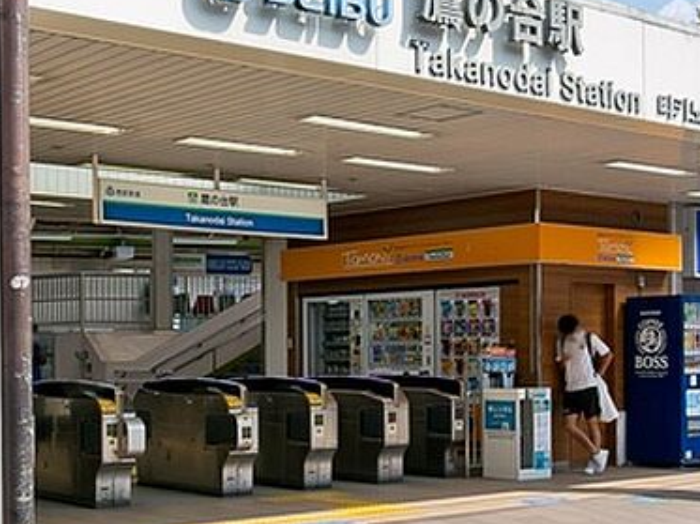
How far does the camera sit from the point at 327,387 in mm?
14052

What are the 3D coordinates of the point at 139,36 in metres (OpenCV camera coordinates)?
(-1.21, -1.29, 7.65)

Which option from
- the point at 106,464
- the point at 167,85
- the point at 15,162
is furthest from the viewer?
the point at 106,464

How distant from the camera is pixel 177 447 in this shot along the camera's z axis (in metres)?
13.3

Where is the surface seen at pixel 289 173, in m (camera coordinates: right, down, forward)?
(-0.64, -0.94, 14.23)

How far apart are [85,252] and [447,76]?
17509mm

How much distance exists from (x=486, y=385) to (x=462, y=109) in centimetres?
503

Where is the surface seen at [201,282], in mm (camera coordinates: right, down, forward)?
(-3306, 461, 29683)

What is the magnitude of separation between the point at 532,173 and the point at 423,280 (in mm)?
2912

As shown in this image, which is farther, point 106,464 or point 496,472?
point 496,472

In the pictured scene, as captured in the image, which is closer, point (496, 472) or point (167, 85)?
point (167, 85)

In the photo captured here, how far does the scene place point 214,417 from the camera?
41.7ft

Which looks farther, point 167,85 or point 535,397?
point 535,397

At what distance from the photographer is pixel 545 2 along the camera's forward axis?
31.5 feet

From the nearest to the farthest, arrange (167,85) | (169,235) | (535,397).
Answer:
(167,85)
(535,397)
(169,235)

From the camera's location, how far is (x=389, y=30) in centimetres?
866

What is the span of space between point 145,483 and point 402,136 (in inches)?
188

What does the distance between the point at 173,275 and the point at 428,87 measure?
57.0 feet

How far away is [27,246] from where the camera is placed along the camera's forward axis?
20.1 feet

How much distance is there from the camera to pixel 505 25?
30.7 feet

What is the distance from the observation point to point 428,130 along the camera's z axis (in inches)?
440

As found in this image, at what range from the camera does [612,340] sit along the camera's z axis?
1583cm

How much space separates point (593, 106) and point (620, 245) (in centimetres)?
586
